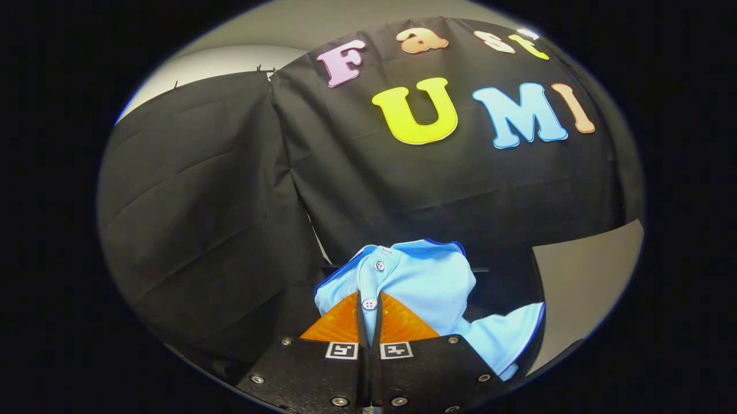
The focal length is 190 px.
Give me the depth of pixel (242, 207).
approximately 631 mm
Pixel (261, 121) is how far from the camera?
approximately 693 mm
If you measured straight from pixel (468, 203) to pixel (464, 108) with a ruler, what would you get?
approximately 454 mm
Estimate the camera's range to pixel (305, 144).
approximately 763 mm
From where this photo was taken, how far away is pixel (464, 108)?
approximately 575 mm
